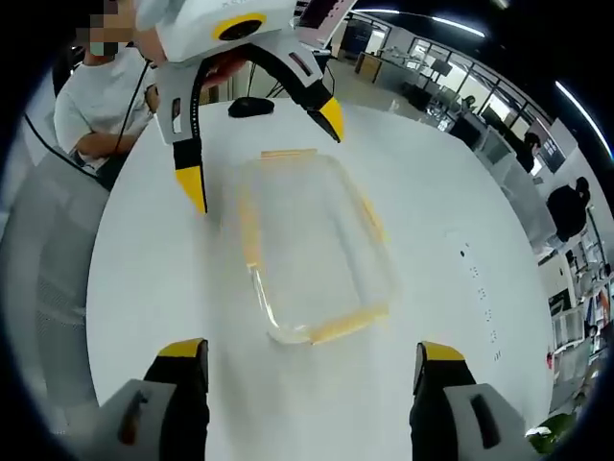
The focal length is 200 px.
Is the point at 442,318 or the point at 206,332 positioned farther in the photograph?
the point at 442,318

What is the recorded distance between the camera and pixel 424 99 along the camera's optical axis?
10.223ft

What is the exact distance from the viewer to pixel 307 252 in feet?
0.74

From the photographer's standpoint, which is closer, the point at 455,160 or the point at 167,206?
the point at 167,206

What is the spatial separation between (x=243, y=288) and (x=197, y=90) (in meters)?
0.18

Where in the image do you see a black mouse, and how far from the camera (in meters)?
[249,107], 0.341 meters

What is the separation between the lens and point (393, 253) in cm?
24.8

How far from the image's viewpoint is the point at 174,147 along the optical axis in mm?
111

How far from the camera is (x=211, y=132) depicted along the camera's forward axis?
1.017ft

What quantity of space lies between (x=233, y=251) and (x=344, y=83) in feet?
13.87

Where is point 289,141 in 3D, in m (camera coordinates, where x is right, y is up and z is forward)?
(-0.036, 0.182, 0.321)

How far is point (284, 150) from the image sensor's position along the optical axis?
30.3 cm

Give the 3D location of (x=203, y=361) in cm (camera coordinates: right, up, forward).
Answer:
(-5.3, -5.8, 7.9)

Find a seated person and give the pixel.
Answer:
[96, 101]

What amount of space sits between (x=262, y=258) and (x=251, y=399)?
0.482 feet

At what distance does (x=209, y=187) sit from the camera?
246 mm

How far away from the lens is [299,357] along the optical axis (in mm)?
172

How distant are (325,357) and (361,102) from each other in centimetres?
335.8

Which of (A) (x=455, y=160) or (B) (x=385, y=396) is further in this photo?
(A) (x=455, y=160)
